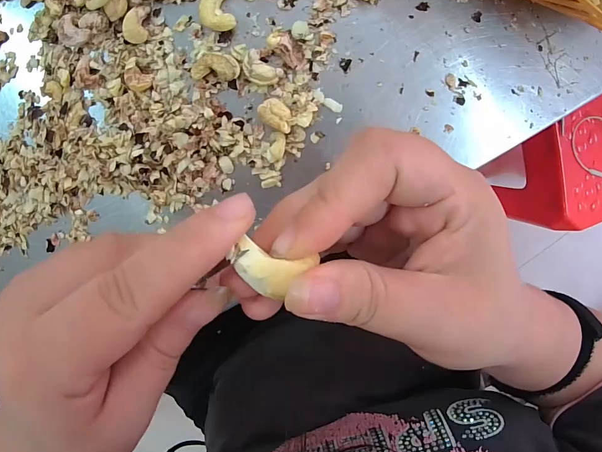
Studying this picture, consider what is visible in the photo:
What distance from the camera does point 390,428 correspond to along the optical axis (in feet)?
0.665

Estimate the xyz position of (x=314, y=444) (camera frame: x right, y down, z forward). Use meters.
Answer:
(0.008, 0.134, 0.208)

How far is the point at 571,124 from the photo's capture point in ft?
1.315

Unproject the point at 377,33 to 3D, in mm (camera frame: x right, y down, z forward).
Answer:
(41, -105, 187)

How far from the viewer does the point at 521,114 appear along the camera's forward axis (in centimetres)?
19.7

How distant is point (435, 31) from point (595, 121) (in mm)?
392

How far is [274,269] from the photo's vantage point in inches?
4.03

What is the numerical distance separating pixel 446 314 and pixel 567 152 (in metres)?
0.452

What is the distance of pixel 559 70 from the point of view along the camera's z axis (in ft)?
0.619

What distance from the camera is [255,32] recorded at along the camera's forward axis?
186 mm

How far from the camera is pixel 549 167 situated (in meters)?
0.435

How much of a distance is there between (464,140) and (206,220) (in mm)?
164

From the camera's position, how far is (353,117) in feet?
0.651

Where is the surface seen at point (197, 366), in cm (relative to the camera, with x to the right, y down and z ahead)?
(-11.5, 15.4, 39.1)

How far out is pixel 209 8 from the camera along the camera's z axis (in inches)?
6.92

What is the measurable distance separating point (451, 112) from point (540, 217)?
398mm
